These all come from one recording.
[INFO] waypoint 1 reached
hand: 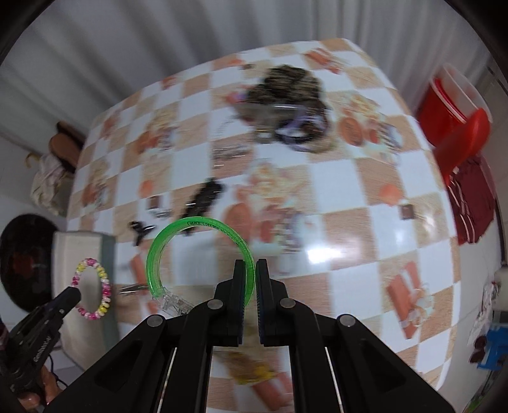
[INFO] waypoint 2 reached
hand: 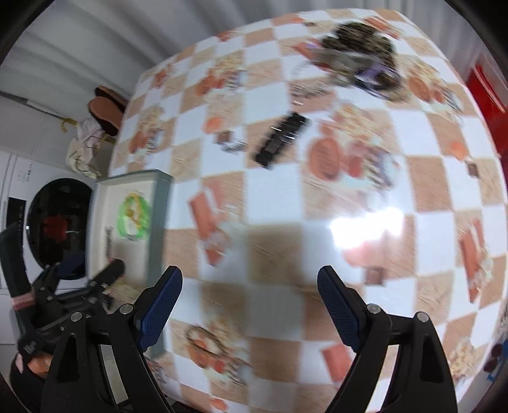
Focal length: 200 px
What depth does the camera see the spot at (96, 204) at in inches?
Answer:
12.7 in
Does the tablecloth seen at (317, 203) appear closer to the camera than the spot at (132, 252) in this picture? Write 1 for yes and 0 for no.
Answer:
1
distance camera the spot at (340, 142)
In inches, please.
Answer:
7.6 in
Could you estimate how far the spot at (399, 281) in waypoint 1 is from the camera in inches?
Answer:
7.0 in
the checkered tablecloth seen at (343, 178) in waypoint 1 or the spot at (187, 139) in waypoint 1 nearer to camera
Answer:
the checkered tablecloth seen at (343, 178) in waypoint 1
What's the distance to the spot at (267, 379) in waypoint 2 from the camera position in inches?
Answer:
7.3 in
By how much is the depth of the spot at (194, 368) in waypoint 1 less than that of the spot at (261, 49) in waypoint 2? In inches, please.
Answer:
8.5 in
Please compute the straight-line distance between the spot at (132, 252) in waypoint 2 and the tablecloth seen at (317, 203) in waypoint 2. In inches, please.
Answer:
11.5 in
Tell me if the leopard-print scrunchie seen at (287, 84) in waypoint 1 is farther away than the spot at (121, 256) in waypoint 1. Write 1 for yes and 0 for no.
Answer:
0
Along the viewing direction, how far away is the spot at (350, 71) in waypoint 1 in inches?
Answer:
10.0 in
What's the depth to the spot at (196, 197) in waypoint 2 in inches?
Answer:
10.0 in
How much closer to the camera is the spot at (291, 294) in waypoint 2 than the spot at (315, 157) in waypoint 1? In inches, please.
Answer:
1.6 in
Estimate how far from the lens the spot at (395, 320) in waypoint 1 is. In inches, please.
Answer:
6.5 in
